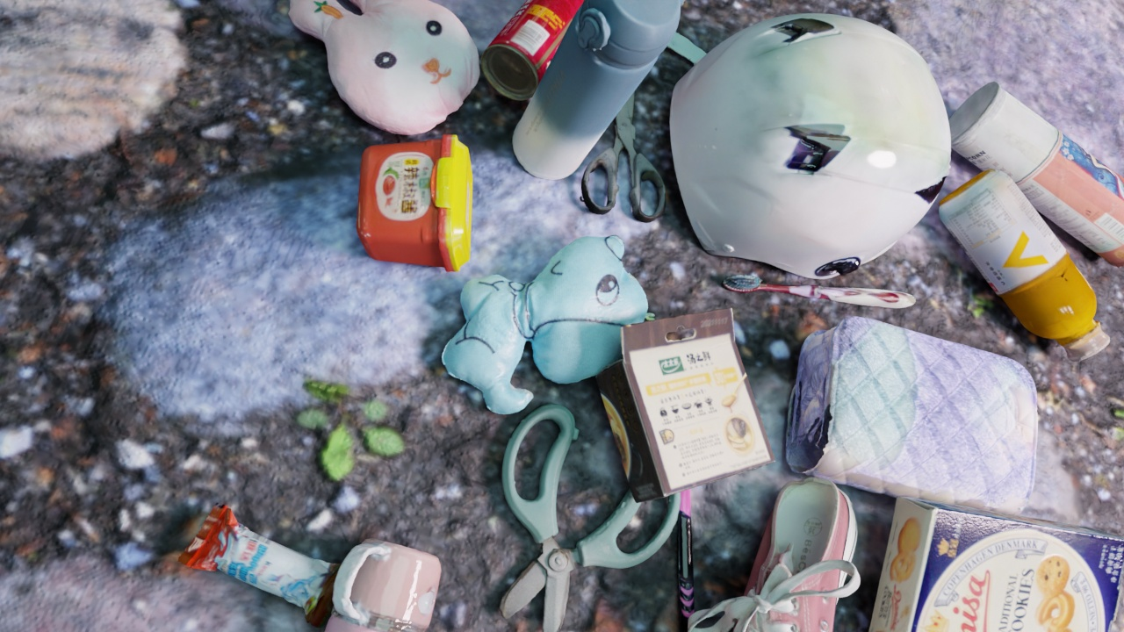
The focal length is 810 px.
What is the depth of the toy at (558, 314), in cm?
62.3
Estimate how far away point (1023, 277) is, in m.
0.709
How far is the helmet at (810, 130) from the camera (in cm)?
67.8
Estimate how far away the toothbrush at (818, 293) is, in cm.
70.9
